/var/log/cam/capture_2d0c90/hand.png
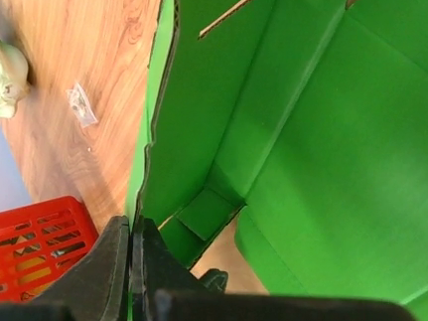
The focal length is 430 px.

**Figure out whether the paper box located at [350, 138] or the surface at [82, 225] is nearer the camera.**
Looks like the paper box located at [350, 138].

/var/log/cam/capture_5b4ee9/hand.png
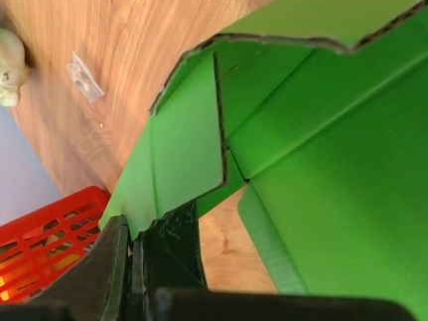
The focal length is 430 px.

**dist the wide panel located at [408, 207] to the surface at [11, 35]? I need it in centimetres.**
Straight line: 45.5 centimetres.

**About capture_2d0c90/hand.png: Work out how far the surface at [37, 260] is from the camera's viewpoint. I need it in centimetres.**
45.0 centimetres, roughly.

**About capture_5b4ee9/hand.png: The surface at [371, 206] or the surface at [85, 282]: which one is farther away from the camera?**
My answer is the surface at [371, 206].

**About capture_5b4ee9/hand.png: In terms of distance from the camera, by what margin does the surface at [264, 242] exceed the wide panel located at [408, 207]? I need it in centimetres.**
Estimated 6.8 centimetres.

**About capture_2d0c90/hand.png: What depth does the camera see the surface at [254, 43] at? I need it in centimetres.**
About 16.3 centimetres from the camera.

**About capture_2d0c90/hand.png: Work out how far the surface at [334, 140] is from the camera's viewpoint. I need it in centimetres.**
That's 16.7 centimetres.

